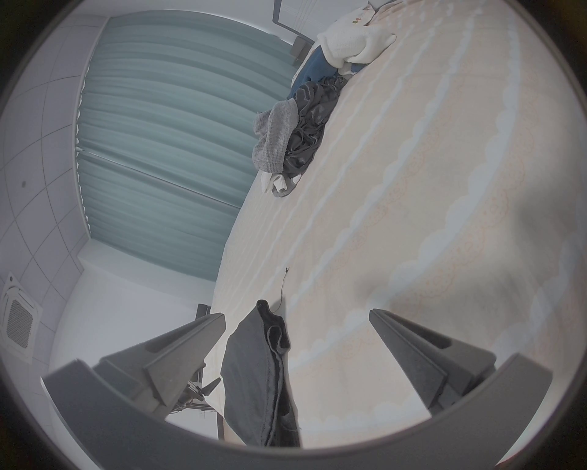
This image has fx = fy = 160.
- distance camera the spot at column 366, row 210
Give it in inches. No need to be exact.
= 6
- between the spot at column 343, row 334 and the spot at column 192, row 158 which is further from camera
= spot at column 192, row 158
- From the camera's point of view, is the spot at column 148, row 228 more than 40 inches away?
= Yes.
